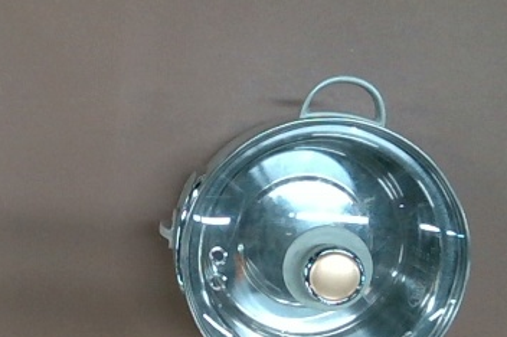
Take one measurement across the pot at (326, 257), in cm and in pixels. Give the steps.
Physical span ≈ 24.4 cm
Edges: (202, 335), (441, 174)
Apparent span = √((441 - 202)² + (335 - 174)²) = 288 px
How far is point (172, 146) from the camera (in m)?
0.600
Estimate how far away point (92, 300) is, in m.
0.628
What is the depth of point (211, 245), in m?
0.497
